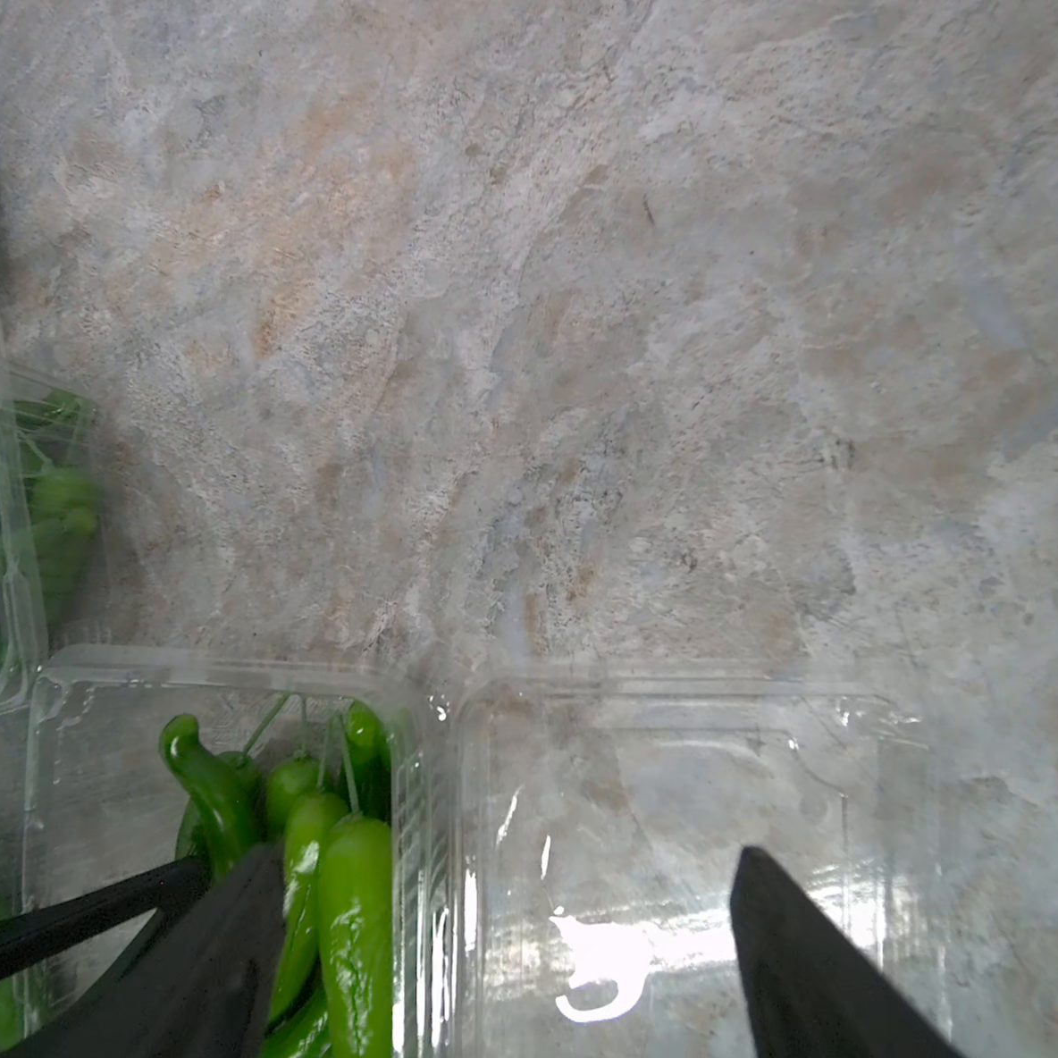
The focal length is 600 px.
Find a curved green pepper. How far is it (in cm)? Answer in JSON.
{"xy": [355, 877], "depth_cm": 17.4}
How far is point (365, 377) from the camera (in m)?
0.220
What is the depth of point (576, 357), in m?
0.199
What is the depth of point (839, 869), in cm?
17.3
